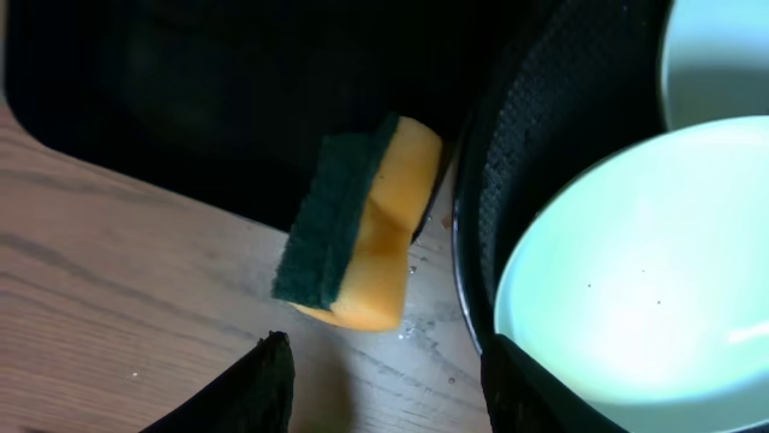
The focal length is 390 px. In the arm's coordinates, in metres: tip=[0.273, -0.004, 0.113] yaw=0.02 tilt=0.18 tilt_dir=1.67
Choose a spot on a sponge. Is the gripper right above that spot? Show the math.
Sponge: at (343, 270)
Where the gripper would land: (387, 266)
Error right in the image ≈ -0.016 m
Error up in the image ≈ 0.000 m
Image right, in the arm's axes = (cos(yaw), sin(yaw)) = (cos(0.02), sin(0.02)) = (1.000, 0.020)
Image up, in the arm's axes = (-sin(yaw), cos(yaw)) = (-0.020, 1.000)
Move = error right × image right + error up × image up = -0.016 × (1.000, 0.020) + 0.000 × (-0.020, 1.000) = (-0.016, 0.000) m
Target = tip + move = (0.273, -0.004) + (-0.016, 0.000) = (0.257, -0.004) m
Length of the move = √((-0.016)² + 0.000²) = 0.016 m
Lined up (within 0.02 m)? 0.016 < 0.02, so yes
